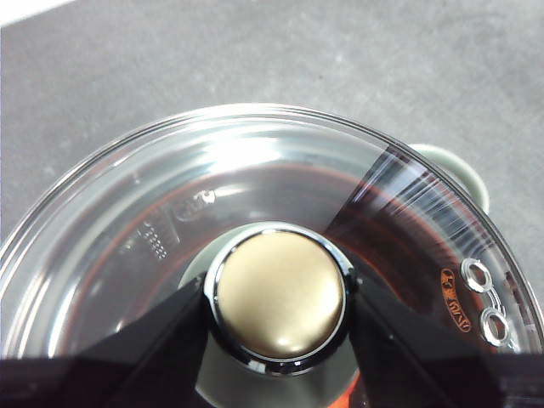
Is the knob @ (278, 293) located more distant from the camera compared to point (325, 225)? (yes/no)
no

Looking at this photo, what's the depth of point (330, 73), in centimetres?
Roughly 44.8 cm.

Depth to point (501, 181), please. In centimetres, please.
Depth: 38.4 cm.

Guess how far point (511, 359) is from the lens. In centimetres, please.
About 5.6 cm.

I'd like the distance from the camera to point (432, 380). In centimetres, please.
About 7.1 cm from the camera.

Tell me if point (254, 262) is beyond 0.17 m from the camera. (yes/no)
no

